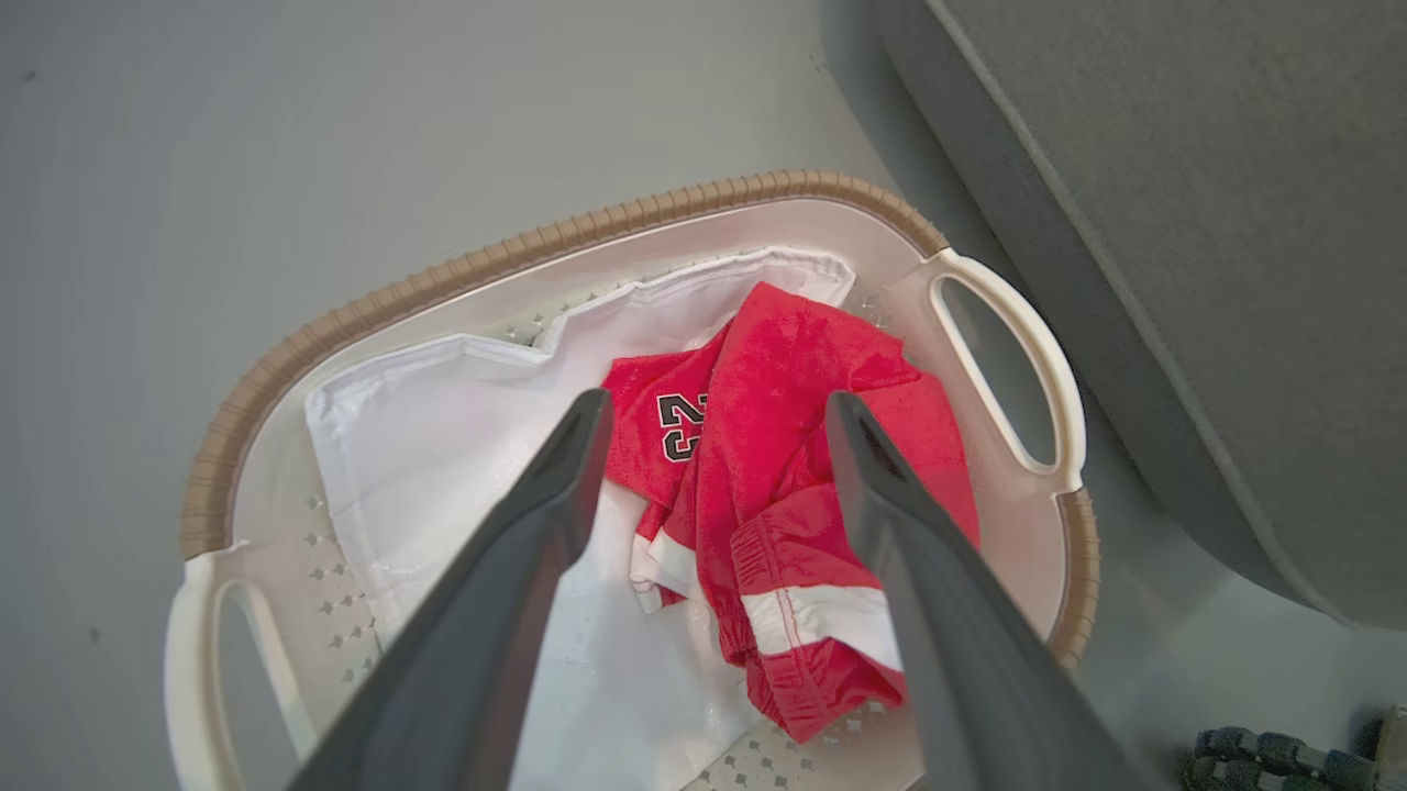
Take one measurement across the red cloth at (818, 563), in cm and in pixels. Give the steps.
Physical span: about 16.3 cm
Opposite edges: (725, 327), (872, 697)
Apparent span = sqrt((872 - 725)^2 + (697 - 327)^2) = 398 px
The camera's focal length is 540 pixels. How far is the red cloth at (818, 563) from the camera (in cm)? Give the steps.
Depth = focal length * physical span / apparent span = 540 * 16.3 / 398 = 22.1 cm
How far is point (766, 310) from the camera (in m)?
0.254
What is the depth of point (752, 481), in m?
0.237
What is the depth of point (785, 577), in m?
0.204
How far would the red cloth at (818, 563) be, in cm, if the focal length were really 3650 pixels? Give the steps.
Depth = focal length * physical span / apparent span = 3650 * 16.3 / 398 = 149.5 cm
